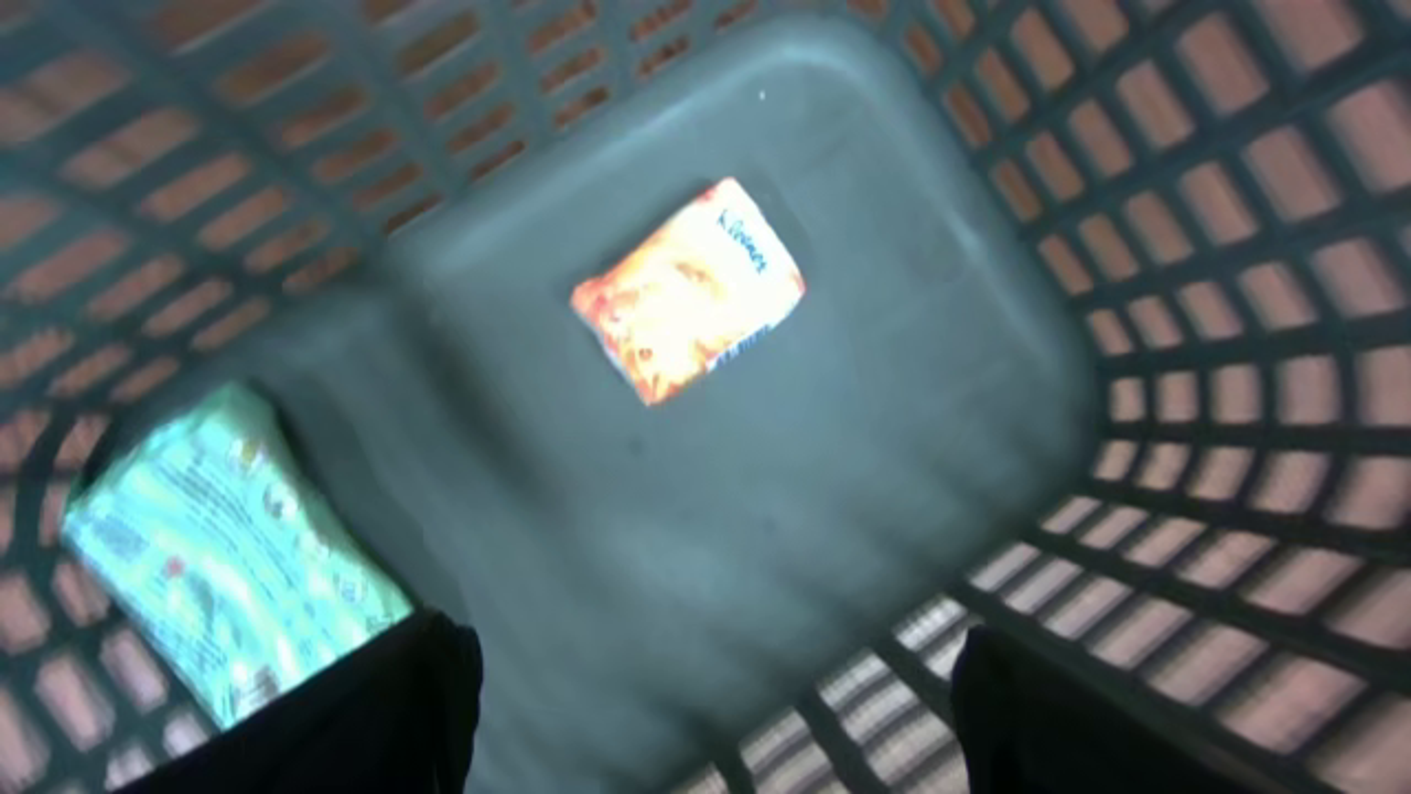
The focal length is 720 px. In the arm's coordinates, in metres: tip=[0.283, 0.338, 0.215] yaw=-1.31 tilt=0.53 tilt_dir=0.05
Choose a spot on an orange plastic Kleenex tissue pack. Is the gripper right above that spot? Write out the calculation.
Orange plastic Kleenex tissue pack: at (702, 287)
Going straight down, the gripper lands at: (645, 514)
Offset right in the image ≈ 0.017 m
Offset up in the image ≈ 0.084 m
Image right, in the arm's axes = (cos(yaw), sin(yaw)) = (cos(-1.31), sin(-1.31)) = (0.258, -0.966)
Image up, in the arm's axes = (-sin(yaw), cos(yaw)) = (0.966, 0.258)
Move = offset right × image right + offset up × image up = 0.017 × (0.258, -0.966) + 0.084 × (0.966, 0.258) = (0.086, 0.005) m
New position = tip + move = (0.283, 0.338) + (0.086, 0.005) = (0.369, 0.343) m
Length of the move = √(0.086² + 0.005²) = 0.086 m
Lined up (within 0.02 m)? 0.086 ≥ 0.02, so no
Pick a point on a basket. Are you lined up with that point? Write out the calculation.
Basket: at (281, 157)
Going straight down, the gripper lands at: (645, 514)
Offset right in the image ≈ -0.104 m
Offset up in the image ≈ 0.103 m
Image right, in the arm's axes = (cos(yaw), sin(yaw)) = (cos(-1.31), sin(-1.31)) = (0.258, -0.966)
Image up, in the arm's axes = (-sin(yaw), cos(yaw)) = (0.966, 0.258)
Move = offset right × image right + offset up × image up = -0.104 × (0.258, -0.966) + 0.103 × (0.966, 0.258) = (0.073, 0.127) m
New position = tip + move = (0.283, 0.338) + (0.073, 0.127) = (0.356, 0.465) m
Length of the move = √(0.073² + 0.127²) = 0.146 m
Lined up (within 0.02 m)? 0.146 ≥ 0.02, so no
